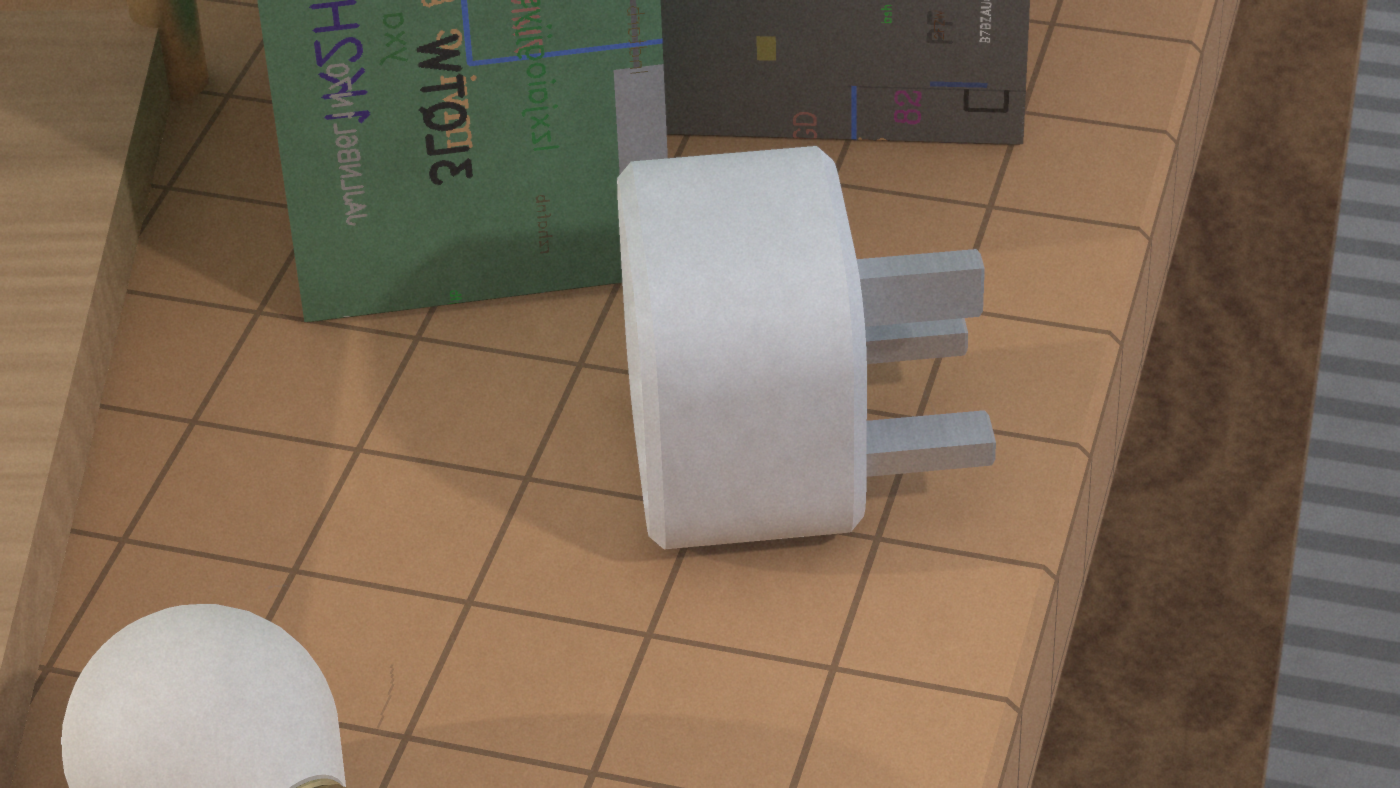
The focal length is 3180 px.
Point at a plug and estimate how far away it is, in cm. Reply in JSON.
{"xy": [775, 348], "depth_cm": 38.8}
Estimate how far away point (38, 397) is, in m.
0.421
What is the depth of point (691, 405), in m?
0.390
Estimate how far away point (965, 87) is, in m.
0.473
